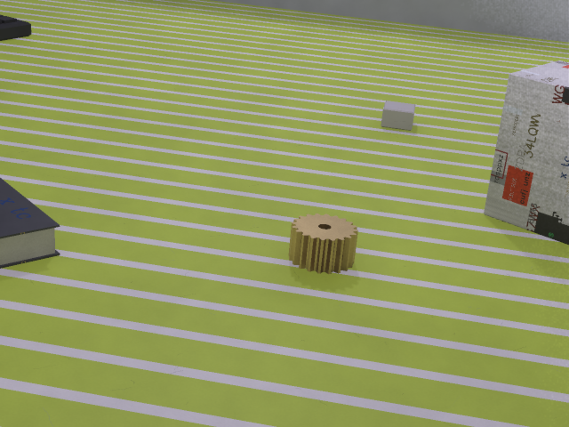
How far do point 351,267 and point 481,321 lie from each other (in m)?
0.076

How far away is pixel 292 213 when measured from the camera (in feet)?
1.767

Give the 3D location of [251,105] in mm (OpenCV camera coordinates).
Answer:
(-27, -88, 743)

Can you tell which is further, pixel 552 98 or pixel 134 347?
pixel 552 98

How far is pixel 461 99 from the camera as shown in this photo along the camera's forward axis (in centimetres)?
82.0

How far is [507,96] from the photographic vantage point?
0.532 metres

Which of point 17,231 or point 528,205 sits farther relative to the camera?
point 528,205

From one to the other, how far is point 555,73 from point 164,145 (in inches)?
10.38

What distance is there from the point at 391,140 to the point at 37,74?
0.312 m

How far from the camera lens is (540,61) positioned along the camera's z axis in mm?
1001

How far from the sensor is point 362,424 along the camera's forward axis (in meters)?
0.349

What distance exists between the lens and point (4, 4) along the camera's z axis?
104.3 cm

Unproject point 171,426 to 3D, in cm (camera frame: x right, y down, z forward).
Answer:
(-4.2, 7.9, 33.7)

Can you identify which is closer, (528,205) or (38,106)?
(528,205)

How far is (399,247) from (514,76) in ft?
0.401

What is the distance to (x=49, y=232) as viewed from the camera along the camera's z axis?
45.4 cm

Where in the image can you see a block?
(397,116)

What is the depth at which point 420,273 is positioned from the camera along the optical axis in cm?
47.7
